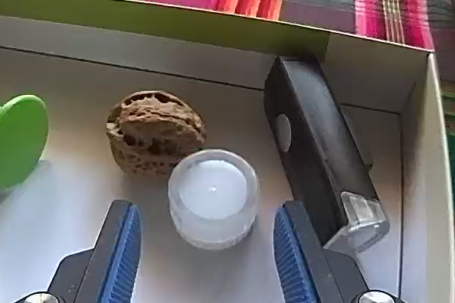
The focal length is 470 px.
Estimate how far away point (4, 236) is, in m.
0.141
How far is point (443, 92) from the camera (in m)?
0.183
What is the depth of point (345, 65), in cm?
16.1
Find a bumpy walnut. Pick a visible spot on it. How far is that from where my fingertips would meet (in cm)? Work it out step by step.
Where the fingertips would meet: pixel (207, 224), depth ~ 12.9 cm
Bumpy walnut: pixel (152, 130), depth ~ 14.0 cm
Forward = object depth - fingertip depth = 14.0 - 12.9 = 1.1 cm
Right of the fingertips ~ -1.6 cm
Down from the fingertips ~ -2.6 cm
Distance = sqrt(forward**2 + right**2 + down**2) = sqrt(1.1**2 + (-1.6)**2 + (-2.6)**2) = 3.2 cm
